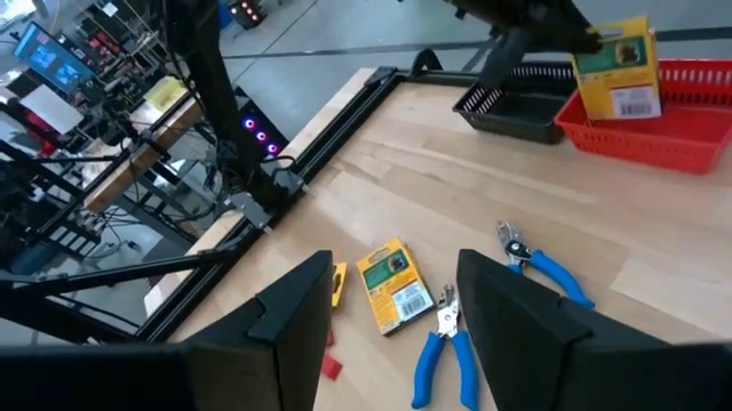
How far across, left or right, is the red tray at 677,142 from the jaws, in millimeters? Roughly is fine. Reply in plain English.
Centering the tool tip on the red tray at 677,142 calls for a sideways translation of 282 millimeters to the right.
Along the approach direction, how far is the red tray at 677,142 past the fingertips, in millimeters? Roughly is fine. Reply in plain English.
For the fingertips to be even with the red tray at 677,142, the arm must advance 247 millimeters.
Does the end effector need a leftward or rightward shift to align with the pliers at 448,306? Reply in plain English.
For alignment with the pliers at 448,306, the direction of travel is right.
Is the pliers at 448,306 beyond where the jaws end up after a 100 millimeters advance along their pointing direction?
yes
In this image, is the box at 615,73 less than 940 millimeters from the tips of the fingers?
yes
